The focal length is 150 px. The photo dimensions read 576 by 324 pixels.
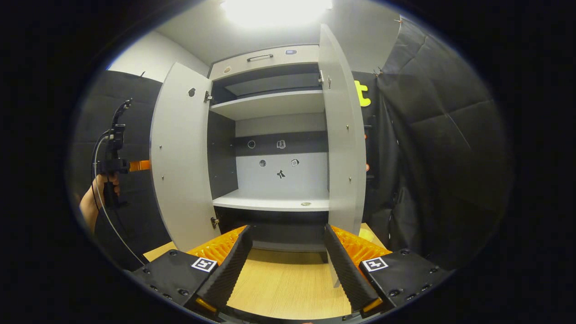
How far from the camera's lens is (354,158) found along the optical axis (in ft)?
0.746

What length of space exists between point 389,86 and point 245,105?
3.247 feet

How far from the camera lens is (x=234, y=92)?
0.724 meters

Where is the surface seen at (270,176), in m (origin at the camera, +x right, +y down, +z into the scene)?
(-0.099, 0.097, 0.838)

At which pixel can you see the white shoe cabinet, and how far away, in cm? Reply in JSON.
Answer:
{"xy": [269, 103], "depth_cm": 56.0}

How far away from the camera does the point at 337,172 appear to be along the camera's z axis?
0.373 metres

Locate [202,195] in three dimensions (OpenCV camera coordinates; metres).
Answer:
(-0.357, 0.153, 0.523)

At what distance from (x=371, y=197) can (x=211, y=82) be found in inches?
52.28

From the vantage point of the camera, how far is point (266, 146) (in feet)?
2.697

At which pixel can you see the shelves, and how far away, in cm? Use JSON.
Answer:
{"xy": [274, 201], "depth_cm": 60.3}

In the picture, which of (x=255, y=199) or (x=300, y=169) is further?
(x=300, y=169)

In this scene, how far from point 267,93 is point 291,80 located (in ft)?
0.664

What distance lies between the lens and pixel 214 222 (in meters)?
0.568

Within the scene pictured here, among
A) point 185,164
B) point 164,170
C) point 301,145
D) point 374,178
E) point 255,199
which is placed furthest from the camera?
point 374,178

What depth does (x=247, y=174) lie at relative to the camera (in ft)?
2.798

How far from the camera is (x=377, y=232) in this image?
934 mm

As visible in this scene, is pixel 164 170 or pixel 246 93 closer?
pixel 164 170

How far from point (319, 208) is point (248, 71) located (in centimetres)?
70.2

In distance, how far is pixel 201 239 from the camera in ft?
1.494
